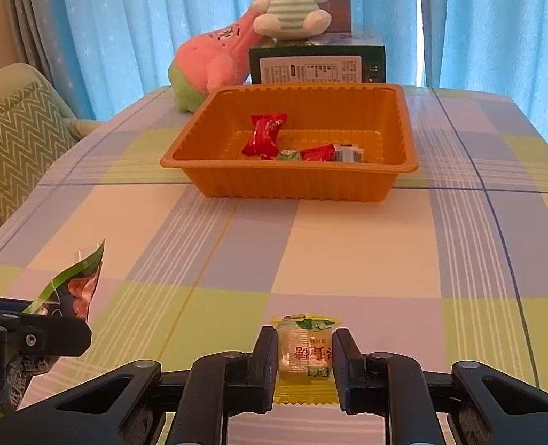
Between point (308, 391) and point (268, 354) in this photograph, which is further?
point (308, 391)

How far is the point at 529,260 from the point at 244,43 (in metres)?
0.574

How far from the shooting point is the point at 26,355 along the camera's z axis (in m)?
0.134

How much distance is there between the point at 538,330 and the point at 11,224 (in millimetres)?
633

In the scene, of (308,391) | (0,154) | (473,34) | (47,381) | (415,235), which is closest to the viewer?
(308,391)

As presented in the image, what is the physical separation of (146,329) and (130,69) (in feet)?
3.835

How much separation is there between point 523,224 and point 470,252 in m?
0.087

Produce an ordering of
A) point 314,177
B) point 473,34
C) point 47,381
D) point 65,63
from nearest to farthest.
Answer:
1. point 47,381
2. point 314,177
3. point 473,34
4. point 65,63

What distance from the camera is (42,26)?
4.011 feet

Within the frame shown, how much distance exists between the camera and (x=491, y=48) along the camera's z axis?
71.5 cm

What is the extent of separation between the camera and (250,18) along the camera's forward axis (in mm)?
656

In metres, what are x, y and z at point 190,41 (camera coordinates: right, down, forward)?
(-0.157, -0.332, 0.673)

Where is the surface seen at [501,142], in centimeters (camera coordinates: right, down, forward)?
(33.9, -12.4, 52.4)

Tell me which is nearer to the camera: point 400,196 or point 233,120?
point 400,196

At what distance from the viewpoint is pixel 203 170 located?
0.428 meters

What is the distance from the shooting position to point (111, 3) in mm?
1102

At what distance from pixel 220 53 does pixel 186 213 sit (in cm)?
34.6

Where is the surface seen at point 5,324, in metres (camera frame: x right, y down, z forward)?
(-0.103, 0.037, 0.124)

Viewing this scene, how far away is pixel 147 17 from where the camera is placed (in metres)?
1.051

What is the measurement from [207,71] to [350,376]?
2.077 feet

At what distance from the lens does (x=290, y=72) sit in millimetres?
571

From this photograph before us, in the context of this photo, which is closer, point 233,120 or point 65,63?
point 233,120

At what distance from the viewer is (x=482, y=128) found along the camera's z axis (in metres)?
0.566
